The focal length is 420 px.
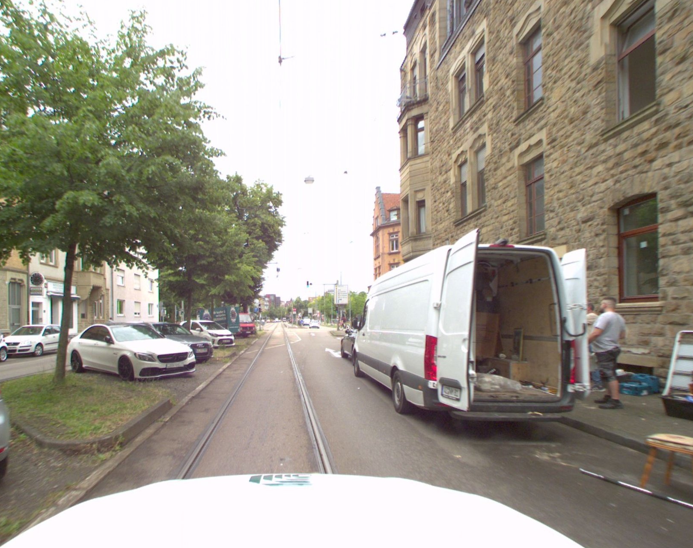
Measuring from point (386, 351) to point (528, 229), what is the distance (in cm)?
694

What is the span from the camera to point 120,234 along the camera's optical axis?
24.0 ft

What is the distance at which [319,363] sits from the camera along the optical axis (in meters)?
13.9

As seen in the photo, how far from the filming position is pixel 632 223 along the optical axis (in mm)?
10760

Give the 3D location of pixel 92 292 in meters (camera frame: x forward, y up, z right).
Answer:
(29.98, -1.36, -20.13)

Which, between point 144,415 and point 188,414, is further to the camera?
point 188,414

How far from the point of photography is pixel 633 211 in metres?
9.73

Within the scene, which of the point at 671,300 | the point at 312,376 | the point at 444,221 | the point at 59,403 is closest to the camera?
the point at 59,403

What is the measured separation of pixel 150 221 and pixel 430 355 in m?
4.96

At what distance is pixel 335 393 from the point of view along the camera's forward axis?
8.41m

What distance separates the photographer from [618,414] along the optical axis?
6.76 meters

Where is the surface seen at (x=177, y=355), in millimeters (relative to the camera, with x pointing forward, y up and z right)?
(9713, -1991, -4269)

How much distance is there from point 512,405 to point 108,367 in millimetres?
9288

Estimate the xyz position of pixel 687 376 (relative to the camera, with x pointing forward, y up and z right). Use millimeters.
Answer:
(7159, -1588, 5059)

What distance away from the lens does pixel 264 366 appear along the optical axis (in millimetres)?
12980

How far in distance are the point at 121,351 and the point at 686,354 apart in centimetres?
1114

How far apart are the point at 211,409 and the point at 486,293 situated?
5181mm

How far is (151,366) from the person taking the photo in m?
9.15

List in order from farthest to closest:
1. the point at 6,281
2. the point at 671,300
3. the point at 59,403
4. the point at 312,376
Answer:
1. the point at 6,281
2. the point at 312,376
3. the point at 671,300
4. the point at 59,403

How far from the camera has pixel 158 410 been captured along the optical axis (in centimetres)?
590

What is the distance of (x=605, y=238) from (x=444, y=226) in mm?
9078

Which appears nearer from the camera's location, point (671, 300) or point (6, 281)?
point (671, 300)
